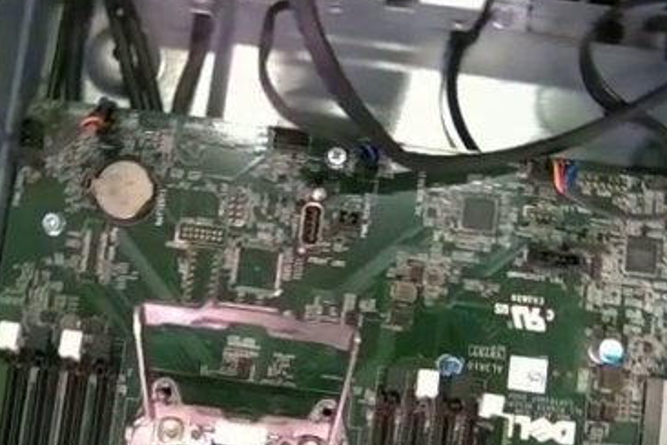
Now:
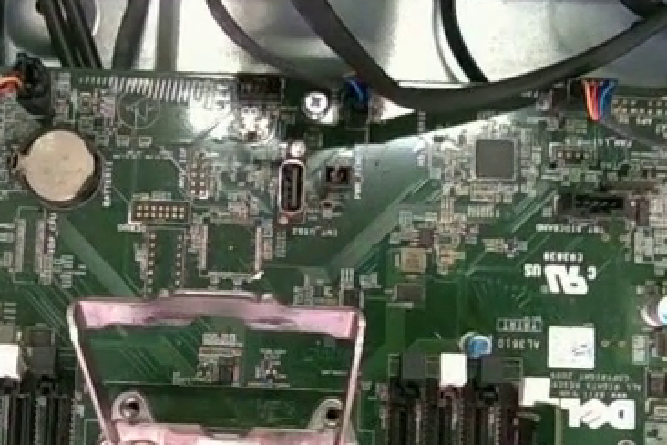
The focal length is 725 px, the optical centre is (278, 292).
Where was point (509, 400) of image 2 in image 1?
[472, 411]
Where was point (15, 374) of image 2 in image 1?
[76, 356]
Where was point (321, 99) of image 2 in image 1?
[341, 153]
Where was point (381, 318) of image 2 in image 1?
[375, 336]
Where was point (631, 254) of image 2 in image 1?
[583, 302]
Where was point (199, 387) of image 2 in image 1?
[220, 379]
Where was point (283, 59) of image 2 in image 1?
[312, 116]
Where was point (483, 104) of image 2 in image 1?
[473, 169]
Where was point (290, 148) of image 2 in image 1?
[313, 193]
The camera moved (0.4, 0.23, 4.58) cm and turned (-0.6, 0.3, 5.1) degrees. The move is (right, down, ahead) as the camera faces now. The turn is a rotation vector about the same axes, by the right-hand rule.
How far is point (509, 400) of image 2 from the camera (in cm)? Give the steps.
Same point in image 1: (472, 411)
Lens distortion: small
Without the rotation = (472, 411) rotated by (0.6, -0.3, -5.1) degrees = (477, 386)
Shift in x = 477 - 509 = -32 px
Pixels from centre = 477 - 278 = 199 px
Depth = (focal length * move right - pixels from centre * move ahead) / shift = (725 * 0.4 - 199 * 4.58) / (-32) = (290 - 911.42) / (-32) = -621.42 / (-32) = 19.4 cm
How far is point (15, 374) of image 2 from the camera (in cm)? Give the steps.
Same point in image 1: (76, 356)
Lens distortion: small
Without the rotation = (76, 356) rotated by (0.6, -0.3, -5.1) degrees = (78, 366)
Shift in x = 78 - 15 = 63 px
Pixels from centre = 78 - 278 = -200 px
Depth = (focal length * move right - pixels from centre * move ahead) / shift = (725 * 0.4 - (-200) * 4.58) / 63 = (290 - (-916)) / 63 = 1206 / 63 = 19.1 cm
